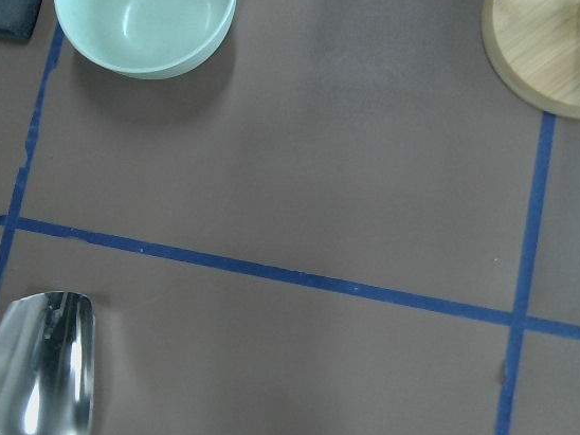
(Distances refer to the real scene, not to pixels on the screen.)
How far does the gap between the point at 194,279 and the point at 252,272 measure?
4.6cm

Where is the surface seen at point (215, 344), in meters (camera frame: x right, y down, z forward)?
(-0.057, 0.097, 0.372)

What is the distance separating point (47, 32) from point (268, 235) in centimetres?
25.7

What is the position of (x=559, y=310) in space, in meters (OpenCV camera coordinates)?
(0.195, 0.068, 0.356)

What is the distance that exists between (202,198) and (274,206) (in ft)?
0.19

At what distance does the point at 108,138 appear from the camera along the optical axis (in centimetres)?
39.8

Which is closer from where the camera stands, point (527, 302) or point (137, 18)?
point (527, 302)

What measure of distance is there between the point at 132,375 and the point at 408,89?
12.09 inches

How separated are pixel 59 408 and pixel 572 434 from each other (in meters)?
0.37

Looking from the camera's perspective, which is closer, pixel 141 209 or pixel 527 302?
pixel 527 302

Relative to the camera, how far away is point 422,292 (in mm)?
365

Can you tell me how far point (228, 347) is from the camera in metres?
0.37

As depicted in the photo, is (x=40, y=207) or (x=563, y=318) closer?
(x=563, y=318)

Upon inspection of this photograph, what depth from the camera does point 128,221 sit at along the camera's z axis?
0.39 meters

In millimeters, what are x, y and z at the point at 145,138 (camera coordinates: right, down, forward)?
(-117, -64, 395)

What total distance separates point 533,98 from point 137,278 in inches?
13.08

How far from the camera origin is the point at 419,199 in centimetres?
37.3

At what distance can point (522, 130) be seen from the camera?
0.37m

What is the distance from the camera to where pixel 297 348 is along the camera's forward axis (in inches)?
14.44

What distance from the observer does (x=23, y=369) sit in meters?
0.35

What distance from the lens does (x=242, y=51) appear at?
1.305 feet
